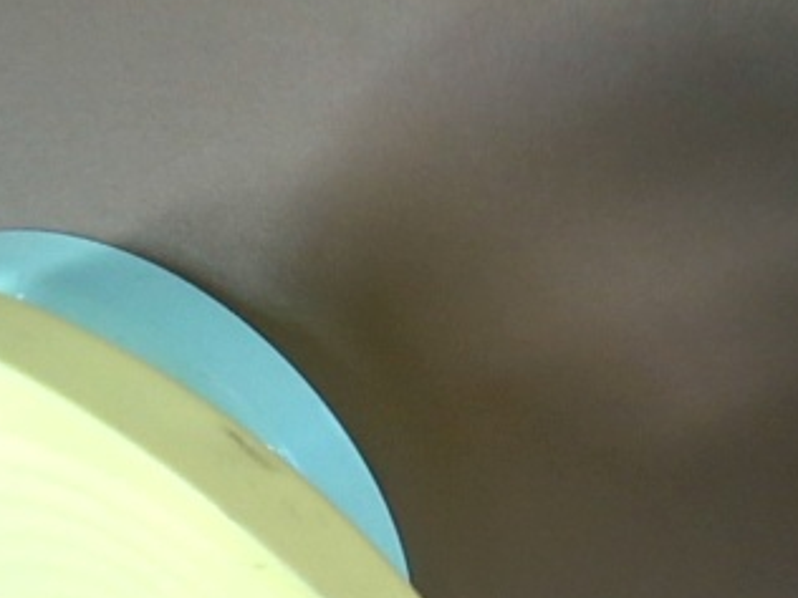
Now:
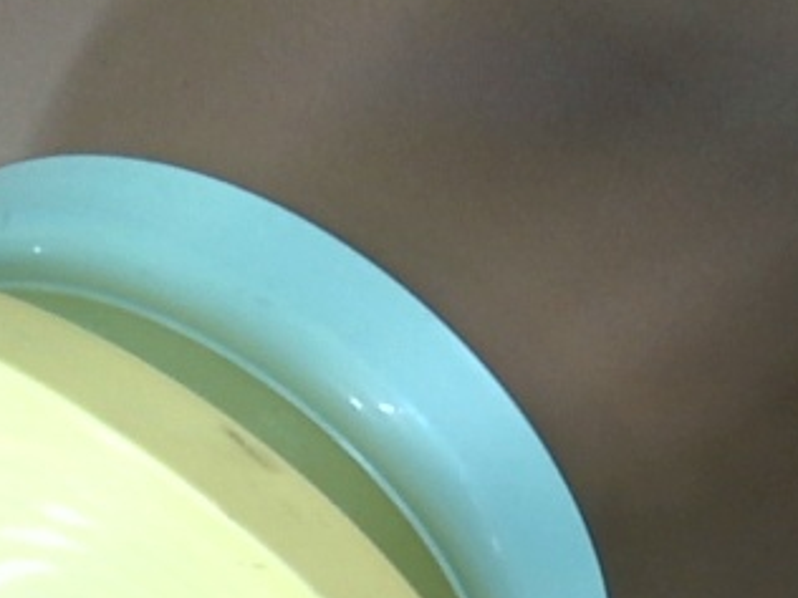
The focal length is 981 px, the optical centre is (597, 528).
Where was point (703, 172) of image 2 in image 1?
[506, 350]
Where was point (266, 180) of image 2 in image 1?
[213, 285]
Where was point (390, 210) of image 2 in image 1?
[298, 325]
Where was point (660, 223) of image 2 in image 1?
[476, 374]
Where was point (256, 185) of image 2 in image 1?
[205, 286]
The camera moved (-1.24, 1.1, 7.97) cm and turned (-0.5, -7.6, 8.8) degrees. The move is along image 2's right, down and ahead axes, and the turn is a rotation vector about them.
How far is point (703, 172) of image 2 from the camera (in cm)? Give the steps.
In image 1: (506, 350)
Lens distortion: small
With the camera's turn undone = (506, 350) rotated by (0.5, 7.6, -8.8) degrees = (609, 348)
Shift in y = 348 - 172 = 176 px
Pixels from centre = 348 - 528 = -180 px
Depth = (focal length * move down - pixels from centre * move ahead) / shift = (981 * 1.1 - (-180) * 7.97) / 176 = (1079.1 - (-1434.6)) / 176 = 2513.7 / 176 = 14.3 cm
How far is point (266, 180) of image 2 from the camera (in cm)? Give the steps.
In image 1: (213, 285)
Lens distortion: small
With the camera's turn undone = (213, 285) rotated by (0.5, 7.6, -8.8) degrees = (324, 336)
Shift in y = 336 - 180 = 156 px
Pixels from centre = 336 - 528 = -192 px
Depth = (focal length * move down - pixels from centre * move ahead) / shift = (981 * 1.1 - (-192) * 7.97) / 156 = (1079.1 - (-1530.24)) / 156 = 2609.34 / 156 = 16.7 cm
